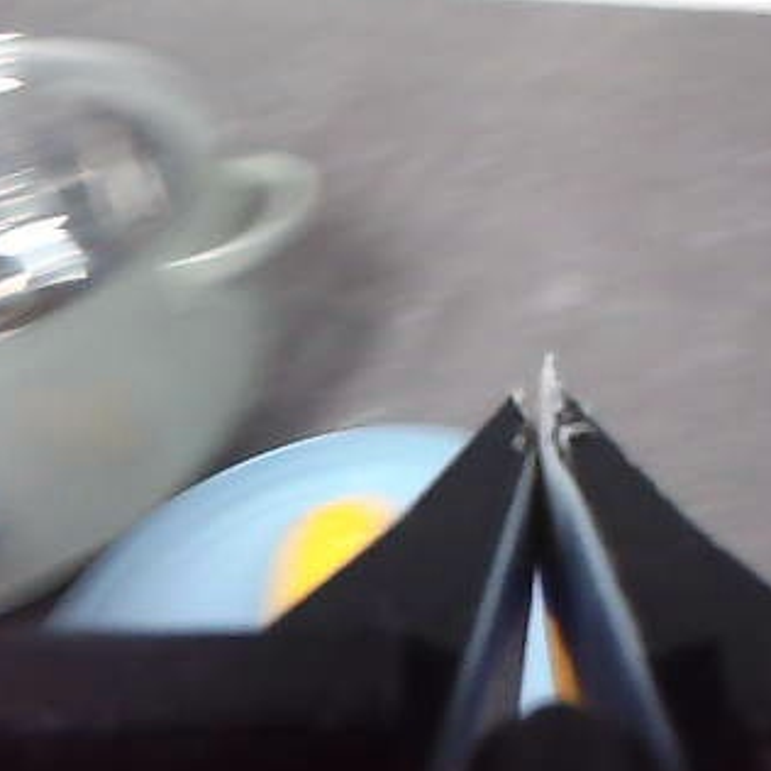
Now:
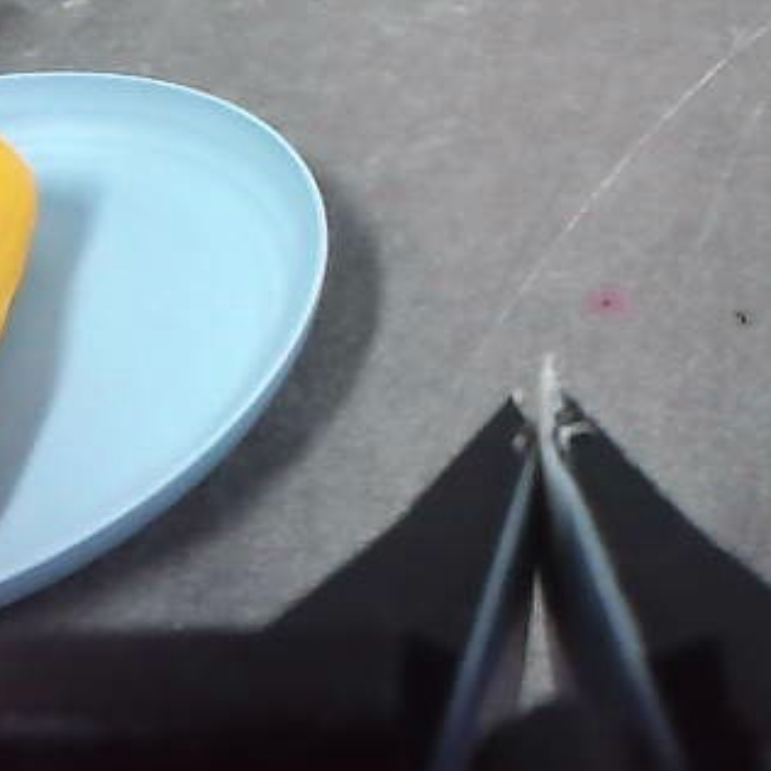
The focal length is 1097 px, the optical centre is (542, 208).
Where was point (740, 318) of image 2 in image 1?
out of view
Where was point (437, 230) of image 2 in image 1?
hidden
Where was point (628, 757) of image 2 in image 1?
on the gripper
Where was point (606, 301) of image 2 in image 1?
out of view
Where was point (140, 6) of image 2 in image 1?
[464, 327]
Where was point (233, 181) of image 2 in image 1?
hidden
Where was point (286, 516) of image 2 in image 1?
out of view
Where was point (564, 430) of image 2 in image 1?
on the gripper
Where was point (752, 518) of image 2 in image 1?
out of view
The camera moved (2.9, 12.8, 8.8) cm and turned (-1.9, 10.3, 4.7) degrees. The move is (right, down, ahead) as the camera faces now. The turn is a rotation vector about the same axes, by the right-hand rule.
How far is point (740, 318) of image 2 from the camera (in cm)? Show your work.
Match in image 1: out of view, so can't triangulate
Estimated depth ≈ 29.5 cm
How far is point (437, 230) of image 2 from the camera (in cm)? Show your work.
Match in image 1: hidden, so can't triangulate
Estimated depth ≈ 32.7 cm
